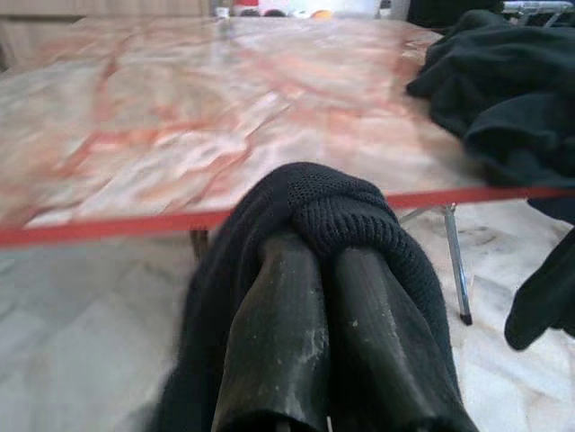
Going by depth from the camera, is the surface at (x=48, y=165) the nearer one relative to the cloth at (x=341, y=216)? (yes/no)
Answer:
No.
